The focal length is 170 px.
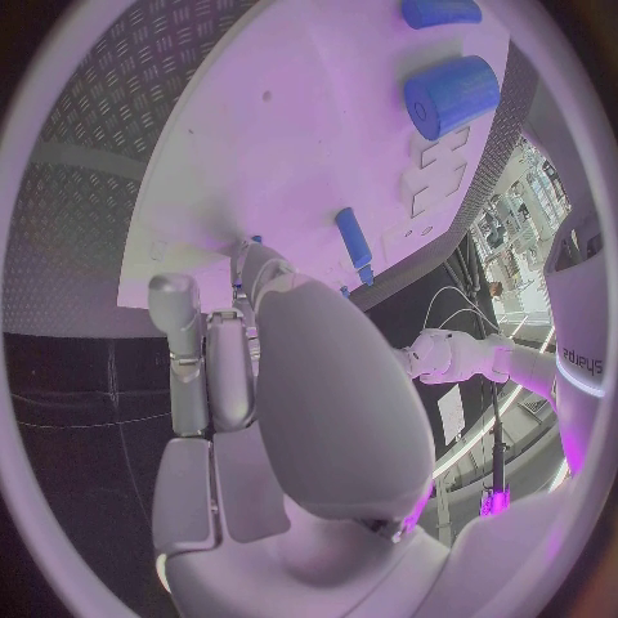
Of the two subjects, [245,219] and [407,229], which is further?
[407,229]

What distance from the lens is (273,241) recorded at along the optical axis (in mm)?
145

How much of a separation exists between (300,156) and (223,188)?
4.8 cm

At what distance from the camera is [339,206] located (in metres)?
0.136

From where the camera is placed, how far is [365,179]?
0.119 m

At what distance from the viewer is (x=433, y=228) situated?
241mm

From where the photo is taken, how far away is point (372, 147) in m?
0.094

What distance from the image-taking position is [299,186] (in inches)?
4.20

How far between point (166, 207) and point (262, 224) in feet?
0.223

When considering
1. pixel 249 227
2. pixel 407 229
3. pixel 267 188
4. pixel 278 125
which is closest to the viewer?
pixel 278 125

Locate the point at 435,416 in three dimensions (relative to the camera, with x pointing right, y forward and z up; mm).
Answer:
(857, 853, -559)

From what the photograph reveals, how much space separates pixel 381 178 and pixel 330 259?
106 mm

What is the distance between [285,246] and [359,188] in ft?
0.256

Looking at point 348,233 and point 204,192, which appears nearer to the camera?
point 204,192

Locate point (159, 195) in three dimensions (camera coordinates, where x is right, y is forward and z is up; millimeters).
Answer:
(-80, 69, 50)

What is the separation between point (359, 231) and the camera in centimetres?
12.5

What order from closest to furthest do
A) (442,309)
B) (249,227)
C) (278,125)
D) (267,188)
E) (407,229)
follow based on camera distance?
(278,125) < (267,188) < (249,227) < (407,229) < (442,309)

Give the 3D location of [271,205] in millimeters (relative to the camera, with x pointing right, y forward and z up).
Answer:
(-22, 112, 58)

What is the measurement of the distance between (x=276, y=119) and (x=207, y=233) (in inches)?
3.01

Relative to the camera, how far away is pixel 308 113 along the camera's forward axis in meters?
0.068

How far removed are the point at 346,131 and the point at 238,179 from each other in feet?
0.222

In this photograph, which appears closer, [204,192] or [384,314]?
[204,192]

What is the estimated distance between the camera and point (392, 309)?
79.2 cm
